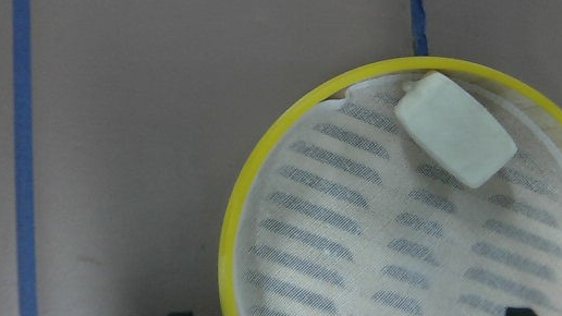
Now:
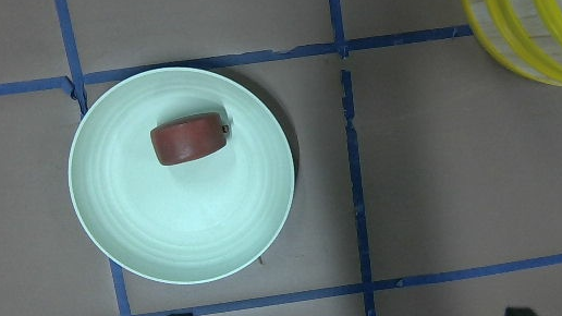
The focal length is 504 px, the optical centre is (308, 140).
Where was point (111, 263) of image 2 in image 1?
out of view
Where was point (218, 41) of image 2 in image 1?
out of view
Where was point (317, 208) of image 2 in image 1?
out of view
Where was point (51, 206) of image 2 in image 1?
out of view
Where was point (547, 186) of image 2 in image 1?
out of view
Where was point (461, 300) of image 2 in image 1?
out of view
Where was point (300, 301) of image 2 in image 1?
out of view
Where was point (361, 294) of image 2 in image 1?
out of view
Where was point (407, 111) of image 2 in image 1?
out of view
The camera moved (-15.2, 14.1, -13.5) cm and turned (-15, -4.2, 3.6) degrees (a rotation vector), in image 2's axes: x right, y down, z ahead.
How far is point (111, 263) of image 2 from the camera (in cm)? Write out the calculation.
In image 1: out of view, so can't triangulate
Depth ~ 49.0 cm
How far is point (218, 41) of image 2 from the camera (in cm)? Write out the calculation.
In image 1: out of view, so can't triangulate
Depth ~ 45.8 cm
